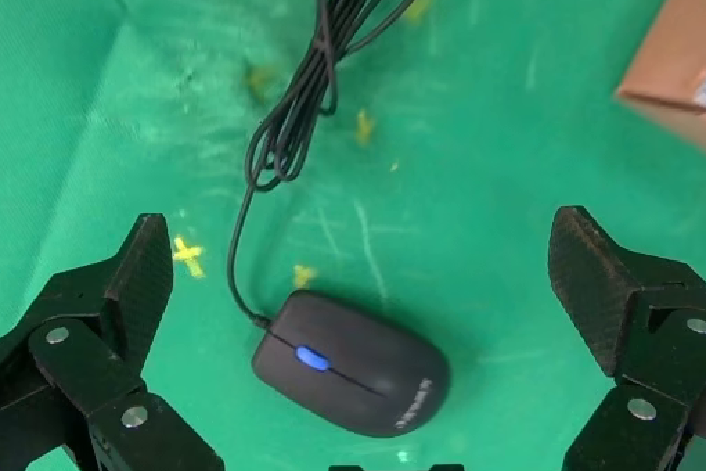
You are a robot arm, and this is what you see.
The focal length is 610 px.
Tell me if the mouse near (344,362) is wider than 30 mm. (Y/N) Y
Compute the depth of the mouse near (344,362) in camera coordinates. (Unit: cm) 30.4 cm
